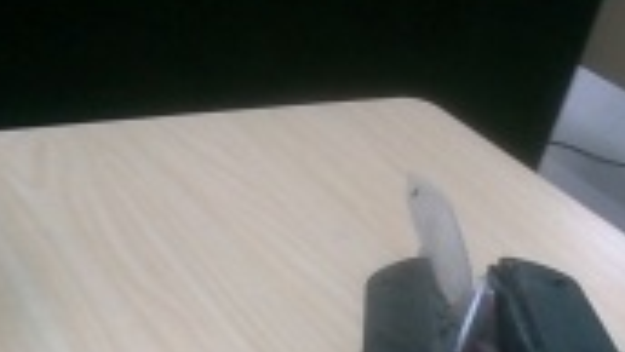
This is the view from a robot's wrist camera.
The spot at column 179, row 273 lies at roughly 43 cm from the camera.
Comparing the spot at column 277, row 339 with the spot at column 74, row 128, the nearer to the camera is the spot at column 277, row 339.
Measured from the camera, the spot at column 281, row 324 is 40 cm away.
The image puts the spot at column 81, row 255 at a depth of 44 cm.
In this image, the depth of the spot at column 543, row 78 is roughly 142 cm.
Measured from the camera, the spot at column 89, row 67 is 93 cm away.
